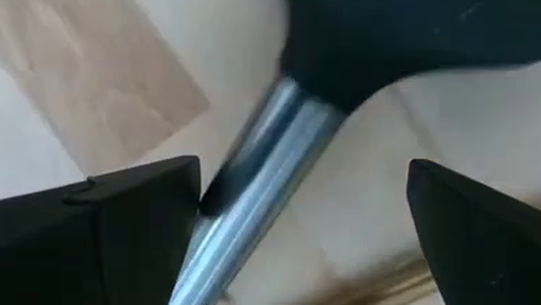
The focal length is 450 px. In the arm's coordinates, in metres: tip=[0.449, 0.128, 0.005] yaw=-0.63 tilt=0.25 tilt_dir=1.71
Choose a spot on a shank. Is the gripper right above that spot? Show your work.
Shank: pixel (255, 181)
Going straight down, the gripper lands at: (306, 176)
Offset right in the picture ≈ -0.011 m
Offset up in the picture ≈ 0.001 m
Picture right, in the arm's axes = (cos(yaw), sin(yaw)) = (cos(-0.63), sin(-0.63)) = (0.808, -0.589)
Picture up, in the arm's axes = (-sin(yaw), cos(yaw)) = (0.589, 0.808)
Move = offset right × picture right + offset up × picture up = -0.011 × (0.808, -0.589) + 0.001 × (0.589, 0.808) = (-0.008, 0.007) m
Target = tip + move = (0.449, 0.128) + (-0.008, 0.007) = (0.441, 0.135) m
Length of the move = √((-0.008)² + 0.007²) = 0.011 m
Lined up (within 0.02 m)? 0.011 < 0.02, so yes
